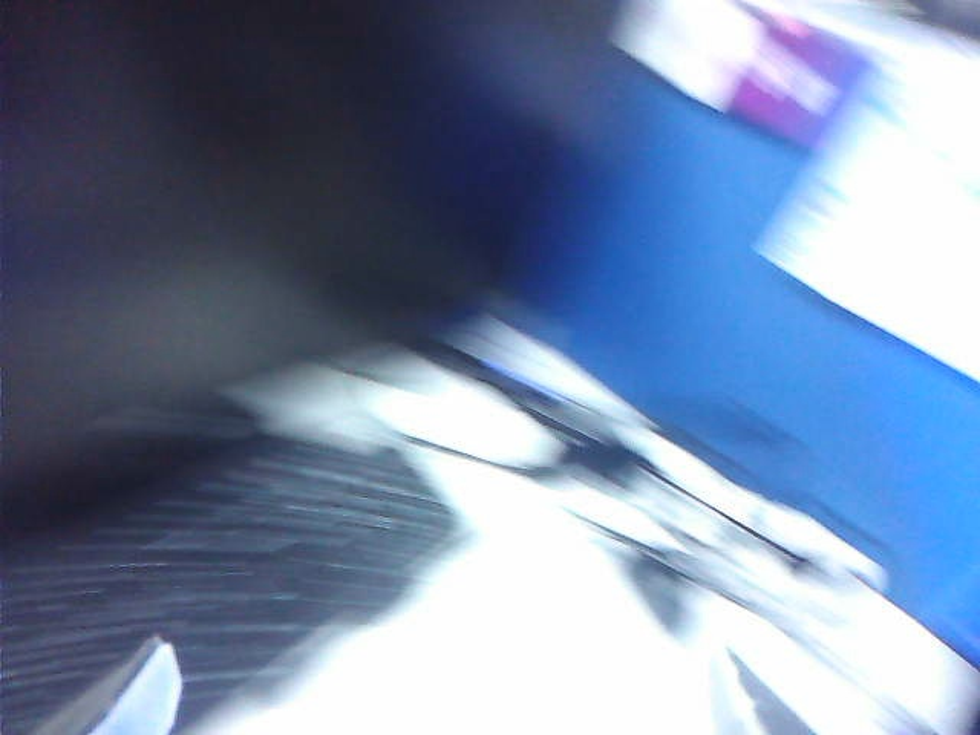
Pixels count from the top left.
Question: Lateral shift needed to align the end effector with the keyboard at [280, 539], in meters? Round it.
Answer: 0.15 meters left, approximately.

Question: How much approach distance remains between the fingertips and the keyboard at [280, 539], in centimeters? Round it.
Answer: 30 centimeters more.

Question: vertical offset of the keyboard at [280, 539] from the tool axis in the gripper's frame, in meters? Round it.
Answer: The gripper should go 0.26 meters down.

